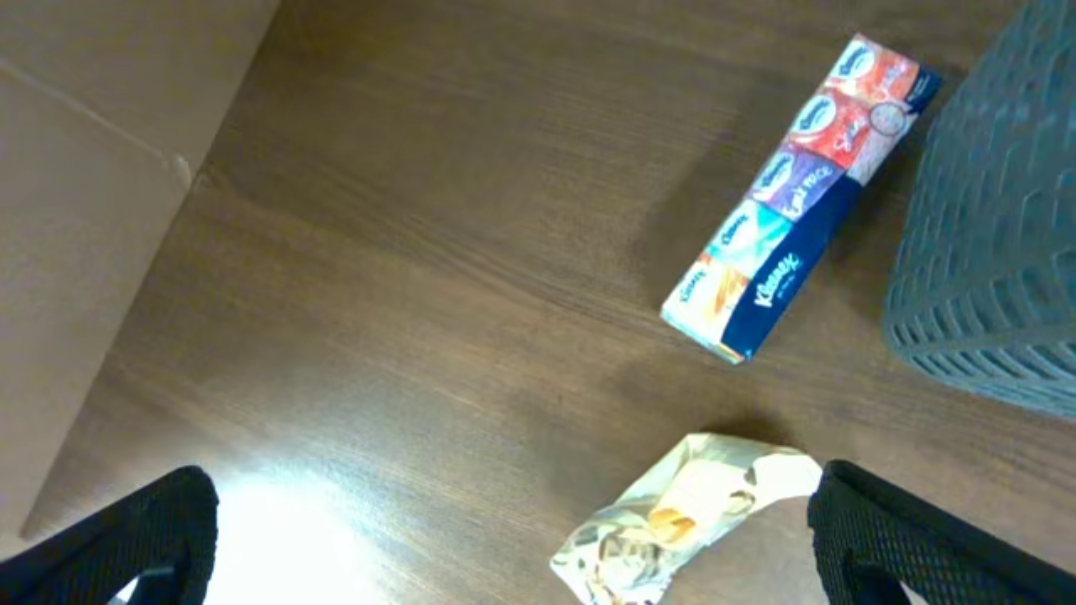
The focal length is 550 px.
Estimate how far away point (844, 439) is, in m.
0.42
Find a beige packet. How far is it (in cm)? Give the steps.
Position in the image: (723, 476)
Opposite edges: (651, 467), (706, 546)
Apparent size = √((706 − 651)² + (546 − 467)²) = 96 px
True size ≈ 6.8 cm
Distance = focal length × true size / apparent size = 550 × 6.8 / 96 = 39.0 cm
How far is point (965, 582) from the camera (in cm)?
6.5
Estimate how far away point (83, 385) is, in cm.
53.5
